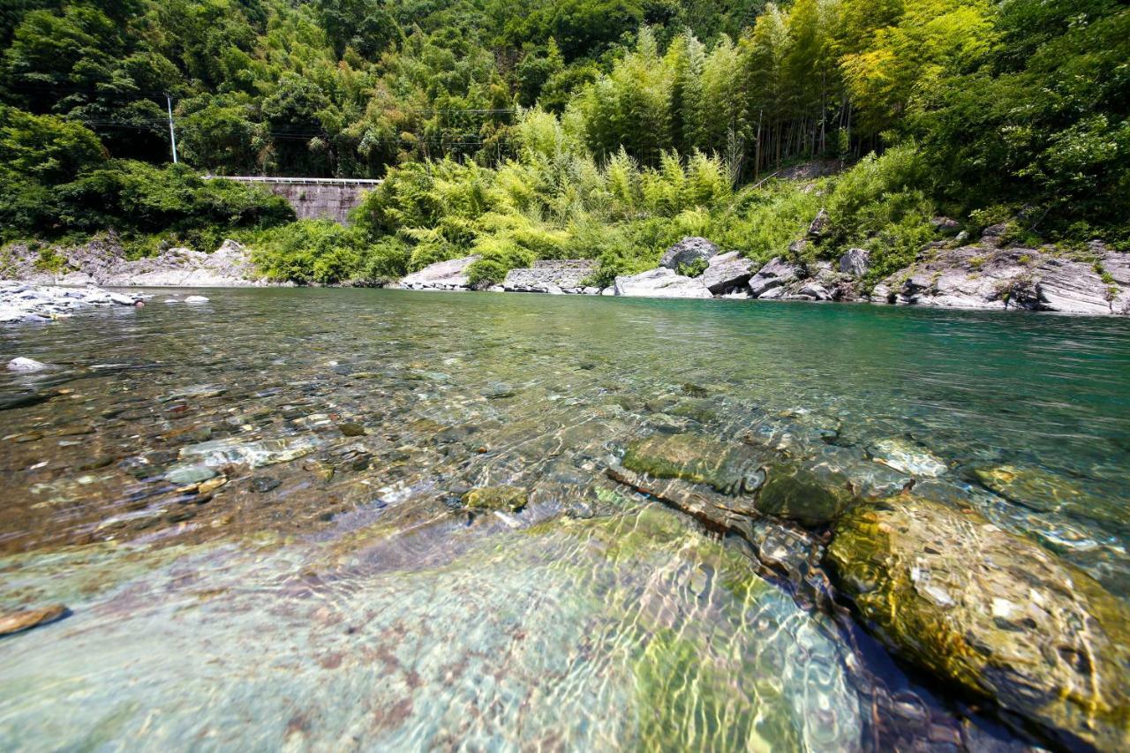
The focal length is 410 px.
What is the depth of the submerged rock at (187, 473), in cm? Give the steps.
Opposite edges: (164, 478), (218, 470)
True span ≈ 27.8 cm
Apparent span = √((218 − 164)² + (478 − 470)²) = 55 px
Depth = focal length × true span / apparent span = 410 × 27.8 / 55 = 207.2 cm
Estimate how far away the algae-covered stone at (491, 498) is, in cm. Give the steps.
Opposite edges: (463, 496), (528, 499)
True span ≈ 32.1 cm
Apparent span = √((528 − 463)² + (499 − 496)²) = 65 px
Depth = focal length × true span / apparent span = 410 × 32.1 / 65 = 202.5 cm
